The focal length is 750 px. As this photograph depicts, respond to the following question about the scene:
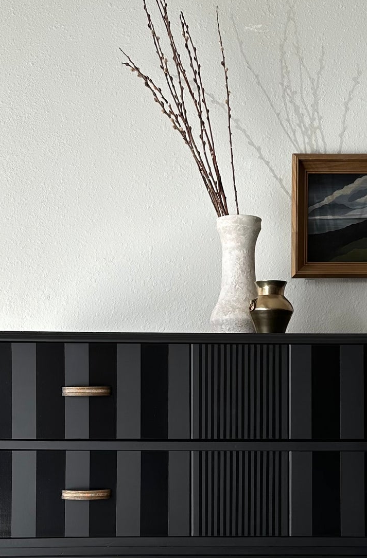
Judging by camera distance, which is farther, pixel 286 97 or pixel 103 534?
pixel 286 97

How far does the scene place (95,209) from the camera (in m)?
2.09

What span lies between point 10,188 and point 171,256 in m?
0.47

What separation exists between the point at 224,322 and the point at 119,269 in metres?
0.42

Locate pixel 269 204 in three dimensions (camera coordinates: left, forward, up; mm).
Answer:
(-236, 2059, 199)

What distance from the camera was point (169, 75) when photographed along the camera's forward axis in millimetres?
2113

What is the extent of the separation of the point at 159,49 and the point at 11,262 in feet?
2.29

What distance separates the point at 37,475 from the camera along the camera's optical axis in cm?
154

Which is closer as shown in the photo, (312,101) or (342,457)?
(342,457)

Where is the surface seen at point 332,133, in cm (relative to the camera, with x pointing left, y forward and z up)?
(-40, 207, 39)

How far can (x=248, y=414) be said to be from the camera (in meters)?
1.54

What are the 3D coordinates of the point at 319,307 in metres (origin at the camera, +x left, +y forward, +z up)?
(-0.37, 2.01, -0.08)

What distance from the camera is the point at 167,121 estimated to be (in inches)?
82.9

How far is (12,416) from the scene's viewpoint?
1559mm

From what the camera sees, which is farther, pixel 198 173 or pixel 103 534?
pixel 198 173

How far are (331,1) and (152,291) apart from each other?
918mm

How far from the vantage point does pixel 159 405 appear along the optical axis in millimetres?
1552

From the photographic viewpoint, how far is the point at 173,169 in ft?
6.85

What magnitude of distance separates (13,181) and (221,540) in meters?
1.14

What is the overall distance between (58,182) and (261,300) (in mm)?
711

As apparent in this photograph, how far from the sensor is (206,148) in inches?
81.9
